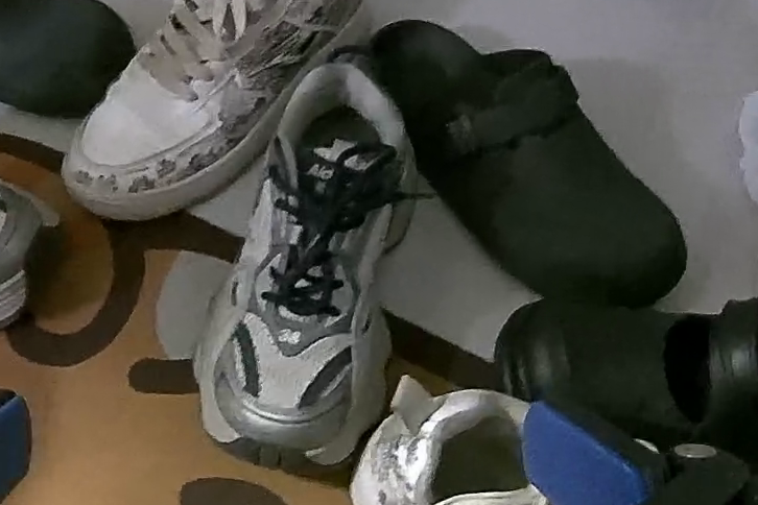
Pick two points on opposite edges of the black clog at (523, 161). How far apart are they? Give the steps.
True size ~ 11.3 cm
Opposite edges: (453, 214), (586, 115)
Apparent size = sqrt((586 - 453)**2 + (214 - 115)**2) = 166 px
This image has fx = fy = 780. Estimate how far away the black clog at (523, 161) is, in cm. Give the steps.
Depth = focal length * true size / apparent size = 780 * 11.3 / 166 = 53.1 cm
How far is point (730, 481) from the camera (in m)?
0.076
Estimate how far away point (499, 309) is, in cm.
50.4
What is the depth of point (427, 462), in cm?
34.8
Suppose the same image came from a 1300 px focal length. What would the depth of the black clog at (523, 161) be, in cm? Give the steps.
Depth = focal length * true size / apparent size = 1300 * 11.3 / 166 = 88.5 cm
